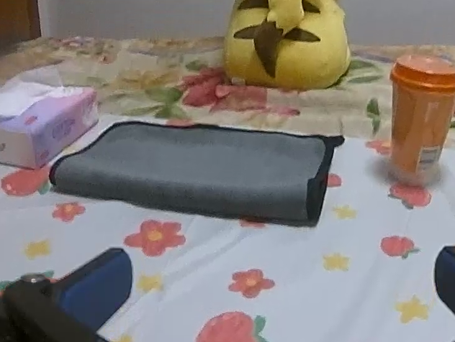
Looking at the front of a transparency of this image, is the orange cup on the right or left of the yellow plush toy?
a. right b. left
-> a.
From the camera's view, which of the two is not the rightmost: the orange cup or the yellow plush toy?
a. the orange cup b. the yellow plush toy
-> b.
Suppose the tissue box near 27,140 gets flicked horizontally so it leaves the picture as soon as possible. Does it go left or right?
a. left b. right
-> a.
